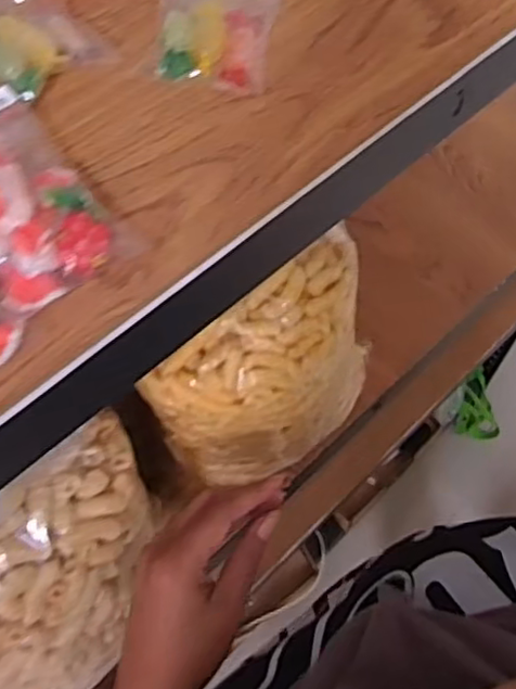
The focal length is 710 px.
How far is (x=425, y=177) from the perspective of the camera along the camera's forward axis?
0.811 m

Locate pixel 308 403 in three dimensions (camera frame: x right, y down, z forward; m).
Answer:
(0.036, 0.040, 0.499)

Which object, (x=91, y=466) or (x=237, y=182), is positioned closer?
(x=237, y=182)

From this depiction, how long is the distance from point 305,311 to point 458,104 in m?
0.179

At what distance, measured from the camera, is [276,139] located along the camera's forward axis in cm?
29.4

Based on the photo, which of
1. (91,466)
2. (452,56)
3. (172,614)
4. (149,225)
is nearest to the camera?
(149,225)

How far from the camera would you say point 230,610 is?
428 mm

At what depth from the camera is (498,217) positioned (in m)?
0.799

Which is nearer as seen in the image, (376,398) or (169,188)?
(169,188)

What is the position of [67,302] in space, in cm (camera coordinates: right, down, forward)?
(-6.9, -1.6, 26.3)

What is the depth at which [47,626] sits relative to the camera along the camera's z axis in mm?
459

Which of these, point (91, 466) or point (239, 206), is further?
point (91, 466)

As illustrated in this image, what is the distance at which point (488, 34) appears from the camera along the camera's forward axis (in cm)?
31.8

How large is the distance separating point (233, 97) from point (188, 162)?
0.122 ft

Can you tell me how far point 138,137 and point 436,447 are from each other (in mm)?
1376

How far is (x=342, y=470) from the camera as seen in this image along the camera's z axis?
1.043 metres

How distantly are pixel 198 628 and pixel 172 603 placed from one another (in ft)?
0.072

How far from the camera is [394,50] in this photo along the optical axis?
0.313 m

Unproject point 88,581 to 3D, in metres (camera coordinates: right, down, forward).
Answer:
(-0.104, 0.145, 0.467)

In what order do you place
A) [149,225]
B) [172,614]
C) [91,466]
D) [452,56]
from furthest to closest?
[91,466] → [172,614] → [452,56] → [149,225]

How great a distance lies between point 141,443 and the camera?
640 millimetres

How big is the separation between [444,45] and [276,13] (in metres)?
0.081

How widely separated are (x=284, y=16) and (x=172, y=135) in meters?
0.085
